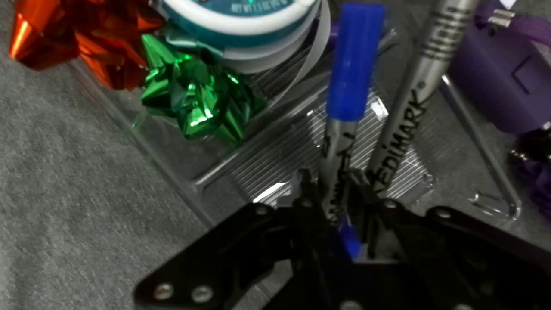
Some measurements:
<question>Is the blue-capped marker at (352,64) less than 50 millimeters out from the lens?
a: No b: Yes</question>
<answer>a</answer>
<question>Is the spot at pixel (72,13) or the green bow at (202,95) the nearer one?
a: the green bow at (202,95) b: the spot at pixel (72,13)</question>
<answer>b</answer>
<question>Which of the spot at pixel (384,162) and the ribbon spool at (254,30) is at the greater distance from the camera?
a: the spot at pixel (384,162) b: the ribbon spool at (254,30)</question>
<answer>a</answer>
<question>For this image, determine the depth of the spot at pixel (56,274).
a: 204 millimeters b: 96 millimeters c: 45 millimeters</question>
<answer>a</answer>
<question>Give the depth of the spot at pixel (515,102) relative to the camera.
a: 44 millimeters b: 175 millimeters c: 87 millimeters</question>
<answer>b</answer>
<question>the depth at the spot at pixel (122,231)?
a: 201 millimeters b: 97 millimeters c: 46 millimeters d: 22 millimeters</question>
<answer>a</answer>
<question>depth of the spot at pixel (101,230)
a: 412 millimeters b: 199 millimeters c: 287 millimeters</question>
<answer>b</answer>
